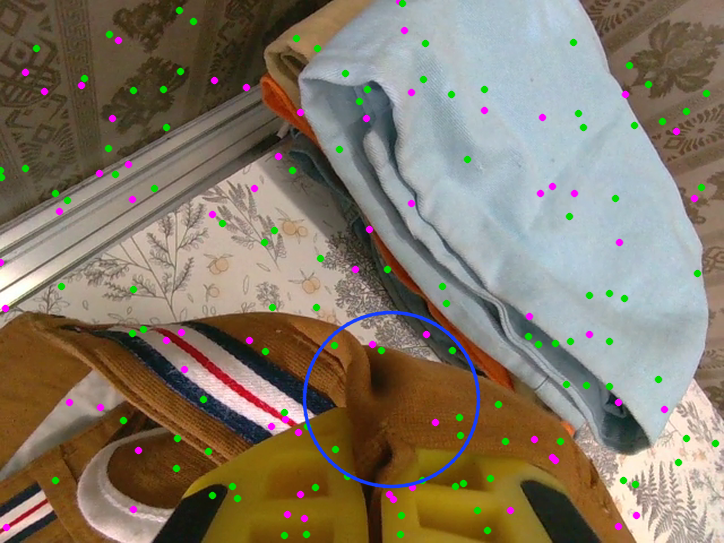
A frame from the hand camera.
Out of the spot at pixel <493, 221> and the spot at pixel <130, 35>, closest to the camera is the spot at pixel <130, 35>.
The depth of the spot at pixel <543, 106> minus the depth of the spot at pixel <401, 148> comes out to seven centimetres.
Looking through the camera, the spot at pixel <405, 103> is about twenty-three centimetres away.
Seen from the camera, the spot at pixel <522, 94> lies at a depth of thirty-one centimetres.
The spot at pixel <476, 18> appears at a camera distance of twenty-eight centimetres.
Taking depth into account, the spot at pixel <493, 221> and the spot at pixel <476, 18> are thirteen centimetres apart.
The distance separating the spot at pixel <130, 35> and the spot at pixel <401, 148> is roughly sixteen centimetres.
